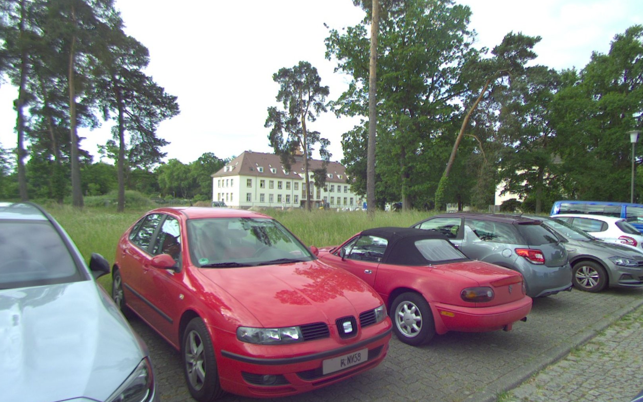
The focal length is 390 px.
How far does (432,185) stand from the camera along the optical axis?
51.4 meters

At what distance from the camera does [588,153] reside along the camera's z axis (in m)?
58.3

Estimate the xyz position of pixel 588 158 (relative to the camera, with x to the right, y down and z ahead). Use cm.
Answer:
(3405, -526, 4974)

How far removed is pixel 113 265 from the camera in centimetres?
306

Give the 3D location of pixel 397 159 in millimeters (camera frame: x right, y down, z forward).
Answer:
(9841, -5089, 50640)

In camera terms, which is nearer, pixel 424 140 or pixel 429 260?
pixel 429 260

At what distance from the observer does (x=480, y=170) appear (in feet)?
141

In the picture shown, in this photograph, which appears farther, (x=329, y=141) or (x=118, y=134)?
(x=329, y=141)

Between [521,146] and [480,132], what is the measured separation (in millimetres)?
11459

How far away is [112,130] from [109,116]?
4.56ft

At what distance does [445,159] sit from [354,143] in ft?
80.2

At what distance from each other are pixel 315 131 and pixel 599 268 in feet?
168

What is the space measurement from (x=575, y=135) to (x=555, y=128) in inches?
149

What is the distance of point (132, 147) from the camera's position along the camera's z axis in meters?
44.3

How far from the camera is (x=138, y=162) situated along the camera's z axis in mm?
44862

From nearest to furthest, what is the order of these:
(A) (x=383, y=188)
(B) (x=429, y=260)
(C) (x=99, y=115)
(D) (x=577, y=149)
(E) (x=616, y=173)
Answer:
1. (B) (x=429, y=260)
2. (C) (x=99, y=115)
3. (E) (x=616, y=173)
4. (D) (x=577, y=149)
5. (A) (x=383, y=188)

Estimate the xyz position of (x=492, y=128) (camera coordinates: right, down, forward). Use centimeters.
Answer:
(1904, -781, 4373)

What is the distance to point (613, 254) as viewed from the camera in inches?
297

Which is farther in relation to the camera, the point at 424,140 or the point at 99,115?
the point at 424,140

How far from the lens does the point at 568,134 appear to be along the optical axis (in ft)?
165

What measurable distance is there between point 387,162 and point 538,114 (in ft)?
79.9

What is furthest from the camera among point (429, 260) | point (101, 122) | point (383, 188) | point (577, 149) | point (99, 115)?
point (383, 188)

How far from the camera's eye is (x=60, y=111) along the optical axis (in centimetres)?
4616
